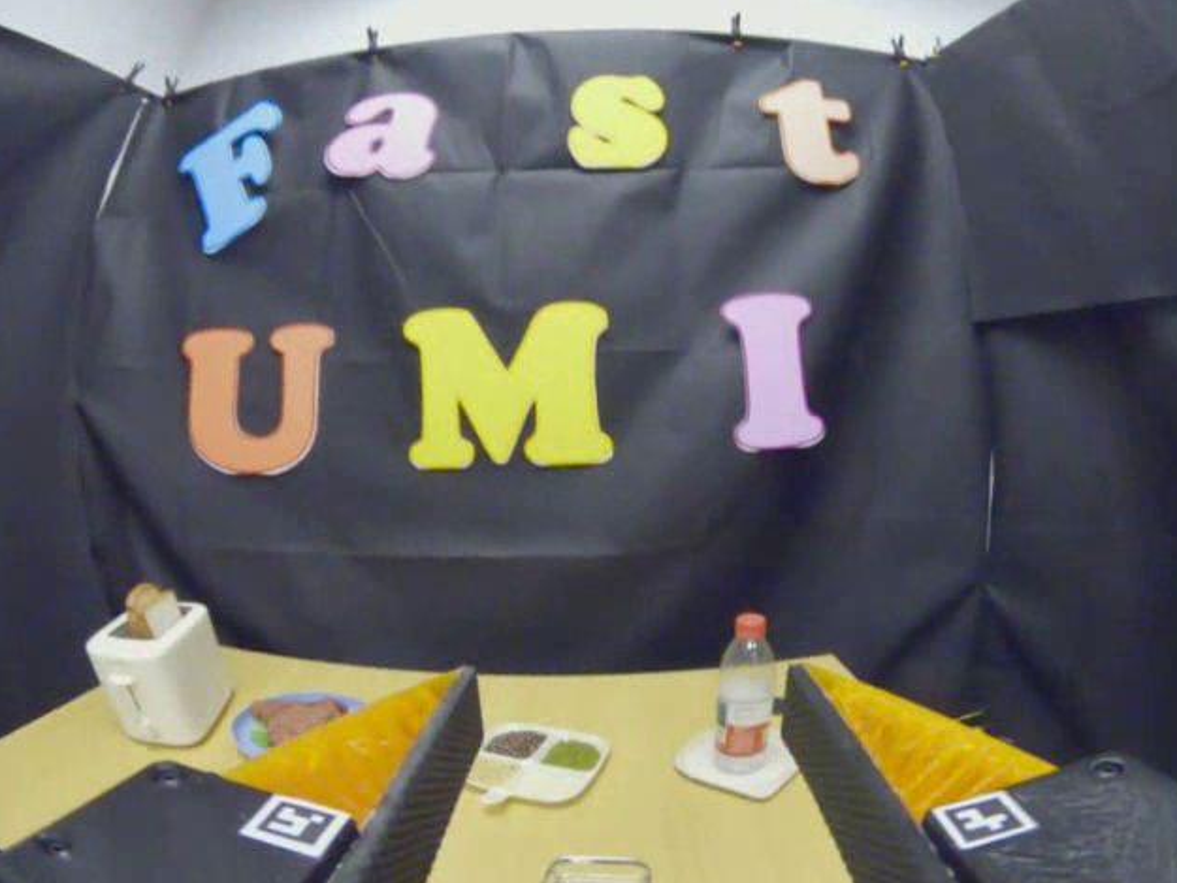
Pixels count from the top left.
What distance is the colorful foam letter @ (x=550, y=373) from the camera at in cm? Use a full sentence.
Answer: The colorful foam letter @ (x=550, y=373) appears at a camera distance of 104.5 cm.
